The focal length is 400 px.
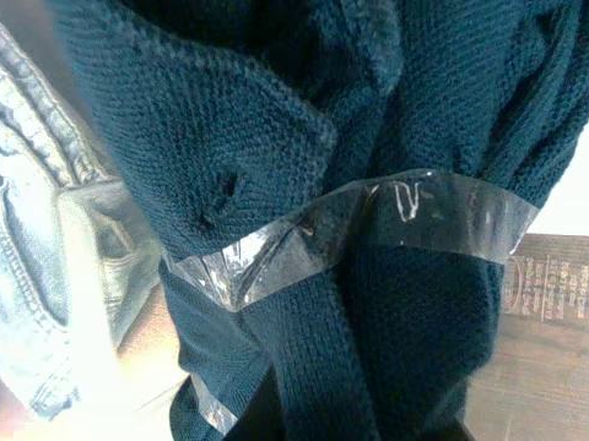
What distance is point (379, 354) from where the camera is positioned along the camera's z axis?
7.7 centimetres

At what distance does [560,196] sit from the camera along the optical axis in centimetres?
15.1

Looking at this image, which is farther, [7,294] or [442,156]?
[7,294]

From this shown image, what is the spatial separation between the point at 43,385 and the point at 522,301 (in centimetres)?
30.2

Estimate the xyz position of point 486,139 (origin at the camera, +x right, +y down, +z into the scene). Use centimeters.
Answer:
(4.8, -2.0, 9.6)

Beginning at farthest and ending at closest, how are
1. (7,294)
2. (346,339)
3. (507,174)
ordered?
(7,294) > (507,174) > (346,339)

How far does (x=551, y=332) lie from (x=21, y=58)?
312 mm

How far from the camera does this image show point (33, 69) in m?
0.24

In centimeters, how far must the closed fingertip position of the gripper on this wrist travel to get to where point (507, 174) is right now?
6.8

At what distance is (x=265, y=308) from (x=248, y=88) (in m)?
0.04

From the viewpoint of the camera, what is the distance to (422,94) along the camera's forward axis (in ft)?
0.29

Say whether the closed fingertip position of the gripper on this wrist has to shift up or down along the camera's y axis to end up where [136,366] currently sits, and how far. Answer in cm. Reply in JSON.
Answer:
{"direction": "down", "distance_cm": 6.8}

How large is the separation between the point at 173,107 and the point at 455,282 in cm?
7.1

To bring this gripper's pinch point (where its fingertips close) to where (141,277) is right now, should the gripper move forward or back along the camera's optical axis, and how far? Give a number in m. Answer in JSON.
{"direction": "forward", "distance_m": 0.148}

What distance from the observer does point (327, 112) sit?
0.09m

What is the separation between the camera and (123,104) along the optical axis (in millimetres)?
81

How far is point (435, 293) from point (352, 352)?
0.02 meters

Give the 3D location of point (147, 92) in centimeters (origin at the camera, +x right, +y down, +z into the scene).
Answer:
(-2.8, -2.5, 7.9)

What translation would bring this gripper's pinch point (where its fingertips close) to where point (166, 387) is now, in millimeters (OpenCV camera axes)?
(-93, 78, 180)

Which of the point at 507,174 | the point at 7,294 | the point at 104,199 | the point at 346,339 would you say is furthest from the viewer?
the point at 7,294

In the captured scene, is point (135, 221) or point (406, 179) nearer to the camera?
point (406, 179)

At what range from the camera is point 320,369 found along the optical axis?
0.237ft

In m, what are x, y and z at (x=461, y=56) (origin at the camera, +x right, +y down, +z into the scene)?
(0.038, -0.037, 0.087)

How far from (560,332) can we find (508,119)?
11.2 centimetres

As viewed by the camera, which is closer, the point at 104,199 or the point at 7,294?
the point at 104,199

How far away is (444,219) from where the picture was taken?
92 mm

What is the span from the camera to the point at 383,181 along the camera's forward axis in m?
0.09
